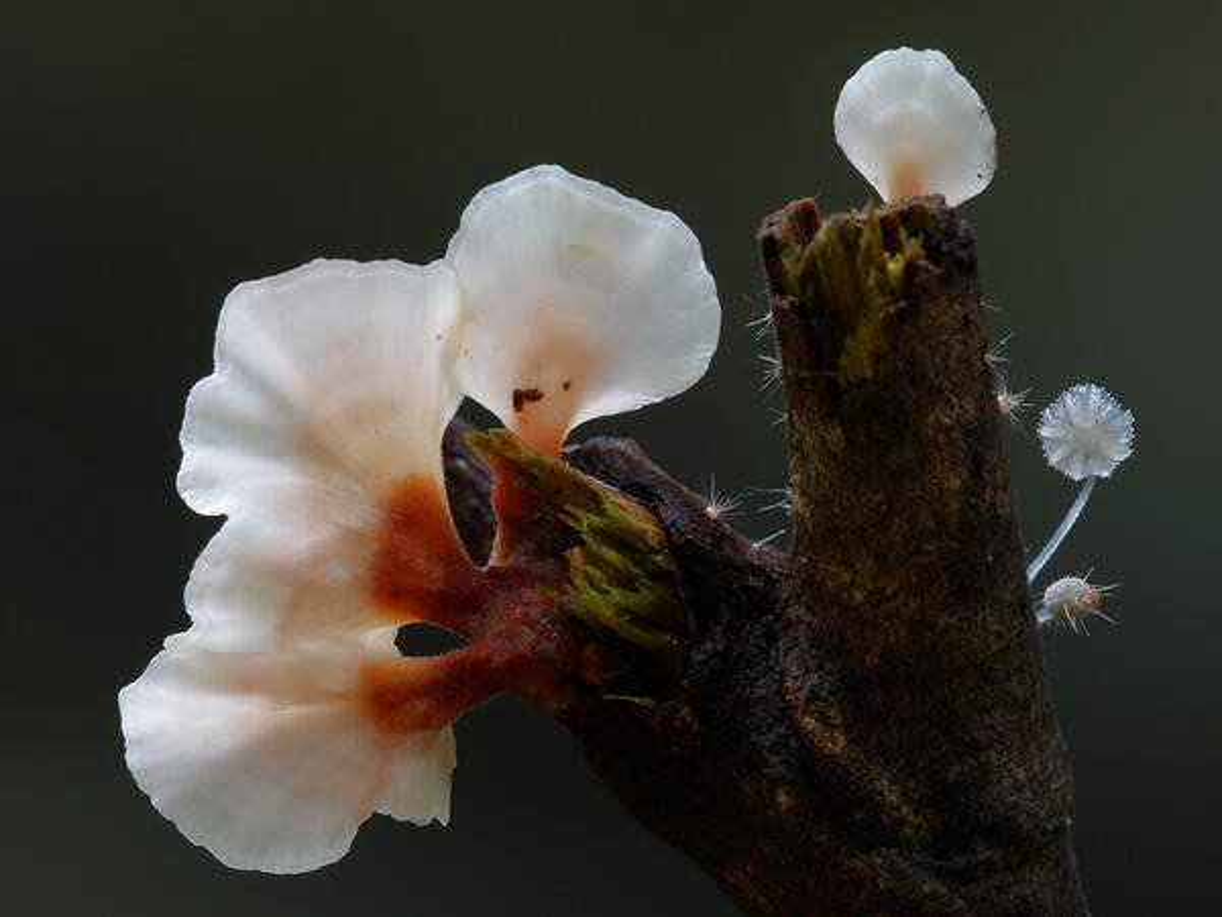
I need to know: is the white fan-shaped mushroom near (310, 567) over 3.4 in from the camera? nope
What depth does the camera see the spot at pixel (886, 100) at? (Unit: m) around 0.050 m
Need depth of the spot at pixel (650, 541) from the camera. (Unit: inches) around 2.0 in
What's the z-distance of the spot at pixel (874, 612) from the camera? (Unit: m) around 0.049 m
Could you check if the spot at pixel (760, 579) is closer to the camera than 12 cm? yep
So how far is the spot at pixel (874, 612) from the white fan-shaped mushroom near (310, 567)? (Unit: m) around 0.014 m
